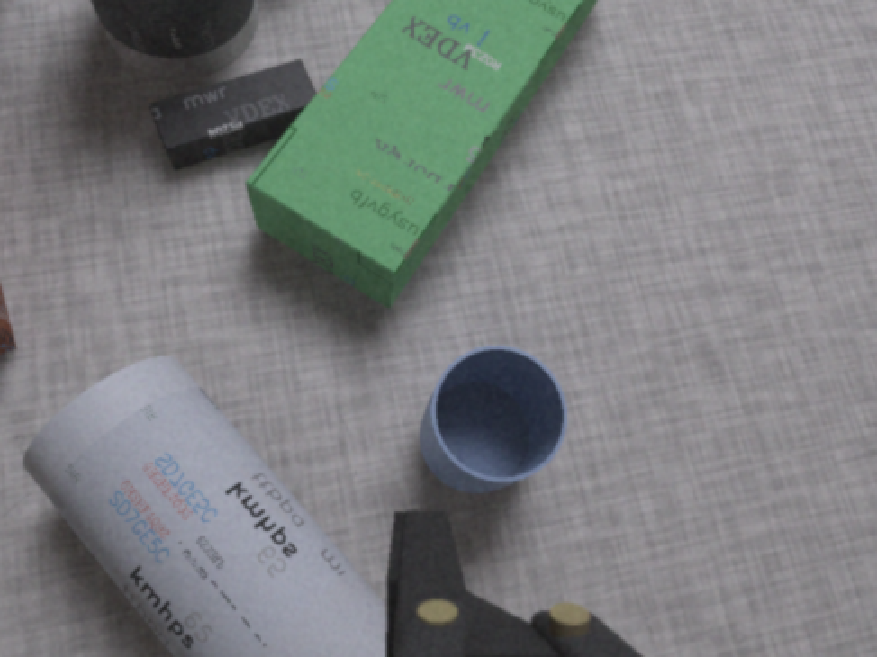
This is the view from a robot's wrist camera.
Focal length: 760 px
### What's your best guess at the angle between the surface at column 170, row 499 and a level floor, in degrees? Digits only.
3

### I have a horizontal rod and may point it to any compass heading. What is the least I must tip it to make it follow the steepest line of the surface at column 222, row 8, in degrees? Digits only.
90

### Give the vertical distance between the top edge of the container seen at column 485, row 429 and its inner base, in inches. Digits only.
2

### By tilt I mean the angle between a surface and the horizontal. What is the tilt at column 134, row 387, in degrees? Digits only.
29

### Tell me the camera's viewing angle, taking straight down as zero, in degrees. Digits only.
18

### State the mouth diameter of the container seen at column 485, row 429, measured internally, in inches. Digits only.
2

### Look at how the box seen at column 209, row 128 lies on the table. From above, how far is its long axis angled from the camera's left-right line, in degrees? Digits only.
24

